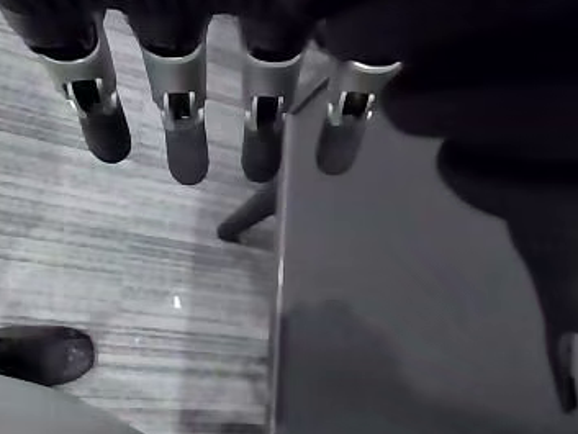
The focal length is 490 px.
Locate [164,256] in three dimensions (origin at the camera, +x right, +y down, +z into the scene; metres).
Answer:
(-0.188, 0.060, 0.744)

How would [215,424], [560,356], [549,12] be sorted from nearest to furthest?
[549,12] → [560,356] → [215,424]

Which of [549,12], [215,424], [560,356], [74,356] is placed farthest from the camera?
[215,424]

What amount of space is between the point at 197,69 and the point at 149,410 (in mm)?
658

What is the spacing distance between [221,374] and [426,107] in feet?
2.454

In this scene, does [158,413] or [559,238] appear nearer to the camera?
[559,238]

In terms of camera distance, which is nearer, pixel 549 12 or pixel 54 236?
pixel 549 12

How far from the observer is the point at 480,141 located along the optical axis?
65mm

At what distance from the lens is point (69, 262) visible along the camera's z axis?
26.51 inches

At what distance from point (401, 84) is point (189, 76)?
0.090 meters

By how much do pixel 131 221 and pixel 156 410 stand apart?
0.275m

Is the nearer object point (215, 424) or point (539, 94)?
point (539, 94)

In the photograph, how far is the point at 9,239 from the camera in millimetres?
643

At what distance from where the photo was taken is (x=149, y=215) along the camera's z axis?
745 mm

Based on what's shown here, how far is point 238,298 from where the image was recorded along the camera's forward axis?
79.3cm

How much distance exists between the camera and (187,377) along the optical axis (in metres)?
0.728

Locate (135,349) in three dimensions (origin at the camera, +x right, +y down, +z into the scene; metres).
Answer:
(-0.219, 0.190, 0.697)

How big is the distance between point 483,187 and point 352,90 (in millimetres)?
71

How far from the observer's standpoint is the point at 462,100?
0.201 feet

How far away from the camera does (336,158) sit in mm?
167

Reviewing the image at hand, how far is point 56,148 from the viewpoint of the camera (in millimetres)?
694

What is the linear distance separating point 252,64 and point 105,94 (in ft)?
0.151

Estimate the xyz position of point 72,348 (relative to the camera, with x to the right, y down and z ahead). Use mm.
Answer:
(-259, 157, 585)
